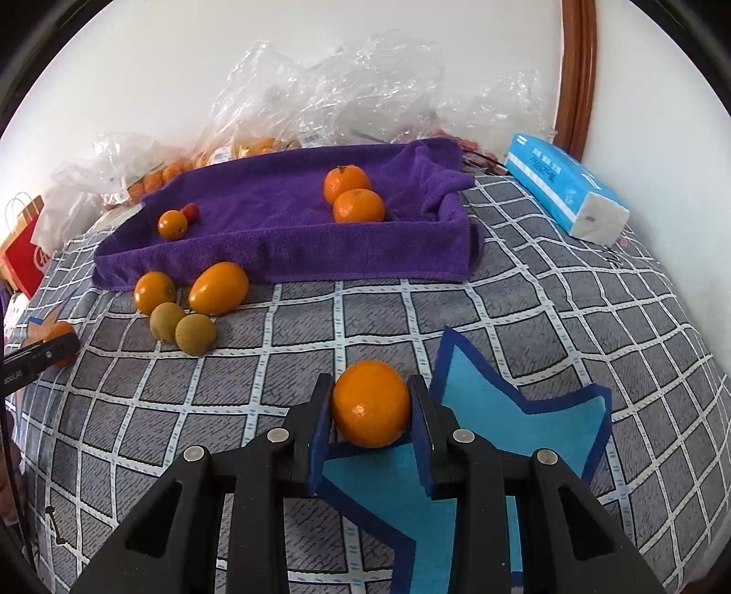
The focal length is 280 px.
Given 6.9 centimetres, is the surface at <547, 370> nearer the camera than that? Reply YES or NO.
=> NO
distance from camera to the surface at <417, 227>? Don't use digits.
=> Sixteen centimetres
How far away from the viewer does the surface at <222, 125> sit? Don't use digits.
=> Thirty-four centimetres
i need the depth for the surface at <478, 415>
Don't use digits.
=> Twelve centimetres
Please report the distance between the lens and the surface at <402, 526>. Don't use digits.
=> Eight centimetres
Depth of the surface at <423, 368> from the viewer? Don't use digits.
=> Fourteen centimetres
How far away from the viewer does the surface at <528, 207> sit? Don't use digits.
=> Twenty-four centimetres
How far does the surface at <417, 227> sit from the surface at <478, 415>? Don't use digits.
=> Eleven centimetres
